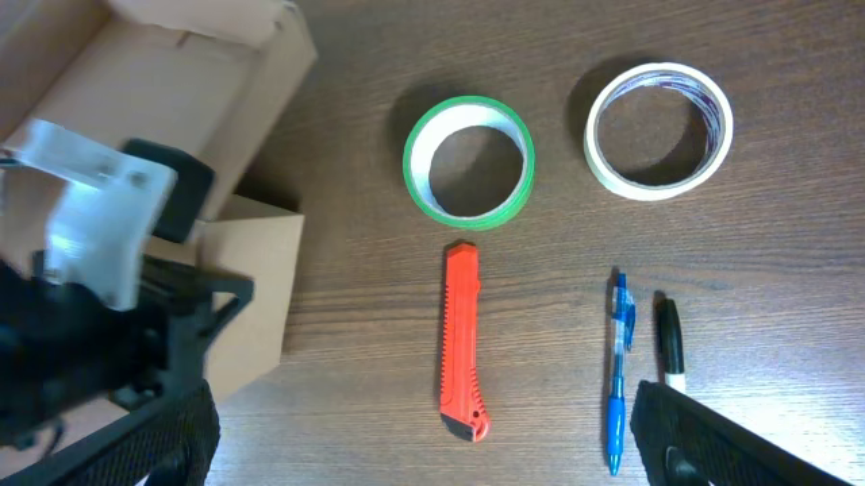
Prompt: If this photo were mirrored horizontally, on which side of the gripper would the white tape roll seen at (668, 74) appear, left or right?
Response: Left.

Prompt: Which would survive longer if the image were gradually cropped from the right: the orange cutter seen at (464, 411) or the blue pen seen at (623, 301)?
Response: The orange cutter.

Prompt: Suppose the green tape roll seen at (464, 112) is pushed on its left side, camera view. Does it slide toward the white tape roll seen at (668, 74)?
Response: Yes.

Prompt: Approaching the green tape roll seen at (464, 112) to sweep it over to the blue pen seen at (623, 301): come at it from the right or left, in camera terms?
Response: Left.

